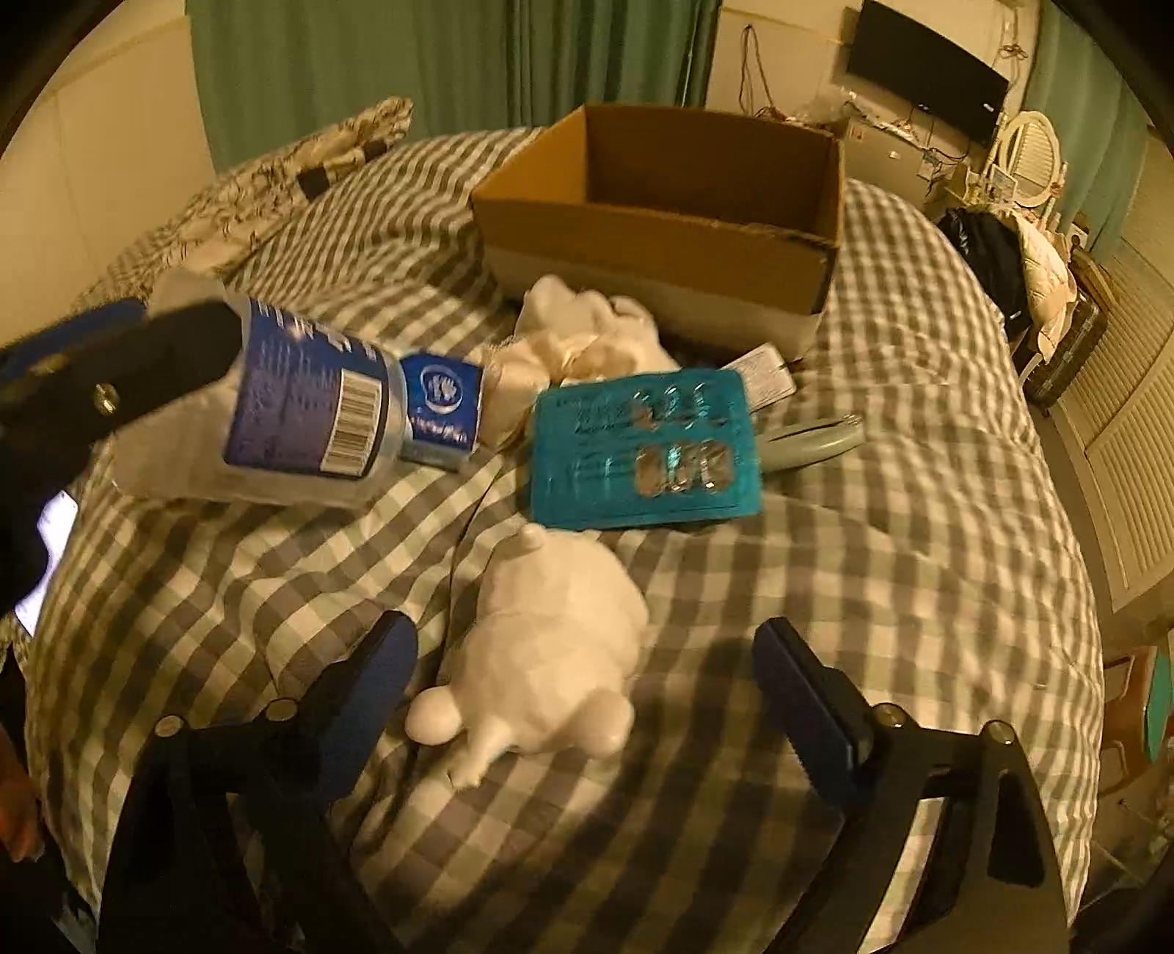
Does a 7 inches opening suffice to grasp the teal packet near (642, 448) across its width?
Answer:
yep
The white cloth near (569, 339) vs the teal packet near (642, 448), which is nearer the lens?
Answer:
The teal packet, it seems.
